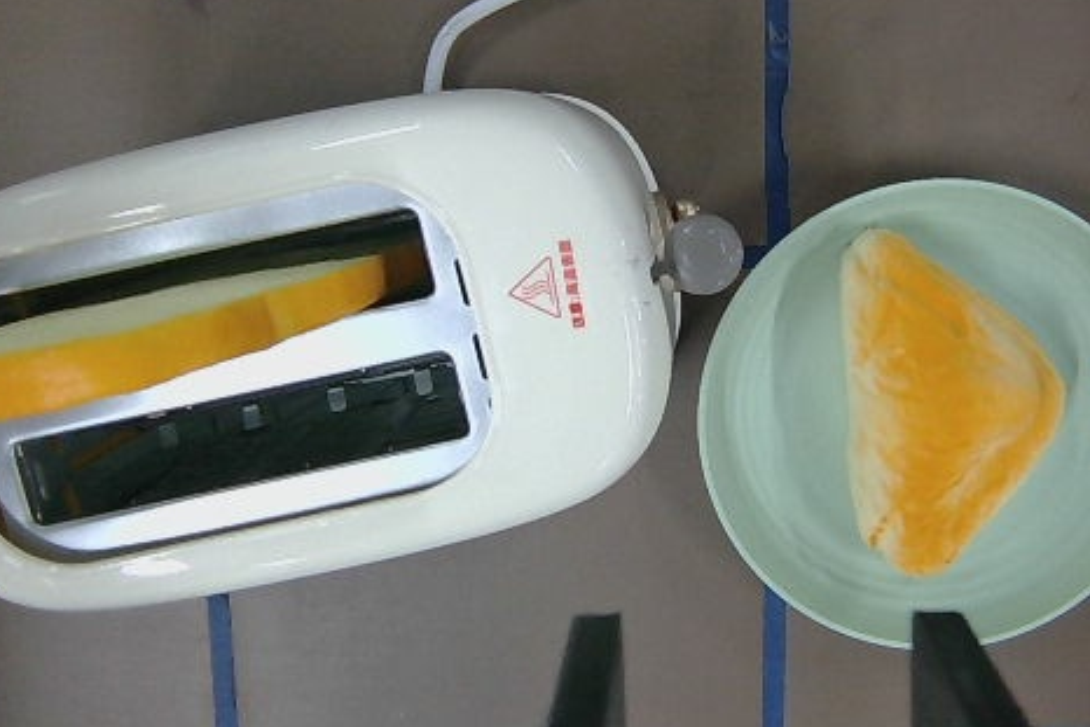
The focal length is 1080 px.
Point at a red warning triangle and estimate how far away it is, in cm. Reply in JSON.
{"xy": [536, 288], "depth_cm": 29.9}
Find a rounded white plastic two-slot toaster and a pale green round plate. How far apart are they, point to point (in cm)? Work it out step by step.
Rounded white plastic two-slot toaster: pixel (454, 412), depth ≈ 33.6 cm
Pale green round plate: pixel (770, 424), depth ≈ 46.2 cm
Offset in the image plane ≈ 10.9 cm
Depth offset = 46.2 - 33.6 = 12.6 cm
Total distance = √(offset in the image plane² + depth offset²) = √(10.9² + 12.6²) = 16.7 cm
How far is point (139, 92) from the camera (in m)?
0.448
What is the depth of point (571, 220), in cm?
29.8
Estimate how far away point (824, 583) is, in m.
0.465
